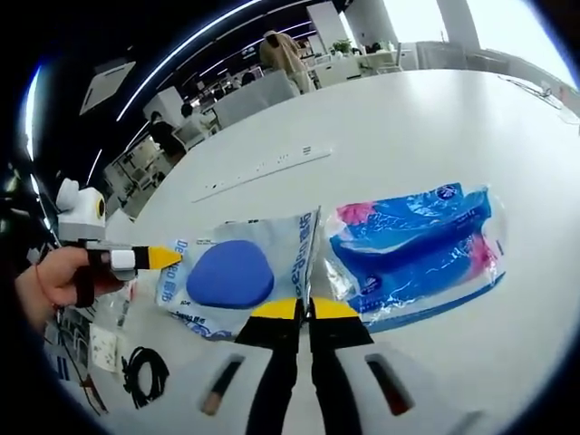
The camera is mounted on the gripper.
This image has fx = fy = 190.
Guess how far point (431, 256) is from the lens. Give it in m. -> 0.109 metres
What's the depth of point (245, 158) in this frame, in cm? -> 40.1 centimetres
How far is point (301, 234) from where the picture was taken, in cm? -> 16.0 centimetres
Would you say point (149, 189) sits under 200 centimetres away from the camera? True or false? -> false
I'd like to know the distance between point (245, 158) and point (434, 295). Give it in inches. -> 16.2 inches
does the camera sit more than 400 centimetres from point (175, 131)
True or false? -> false
